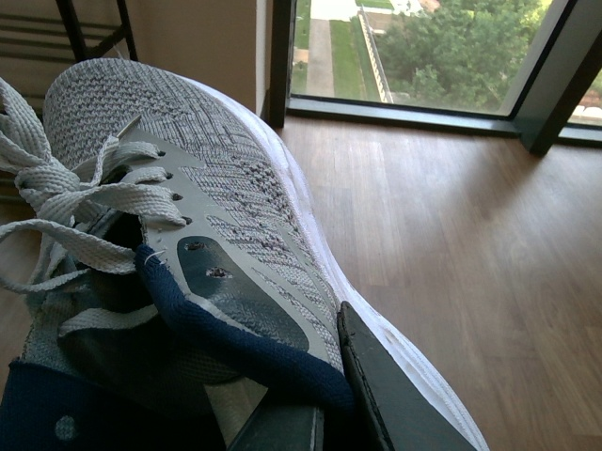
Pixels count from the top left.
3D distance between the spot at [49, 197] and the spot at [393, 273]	733 millimeters
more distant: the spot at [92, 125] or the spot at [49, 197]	the spot at [92, 125]
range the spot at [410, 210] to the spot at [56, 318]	912 millimeters
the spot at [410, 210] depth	948 millimeters
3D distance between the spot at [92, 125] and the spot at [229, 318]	123 millimeters
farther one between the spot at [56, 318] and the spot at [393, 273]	the spot at [393, 273]
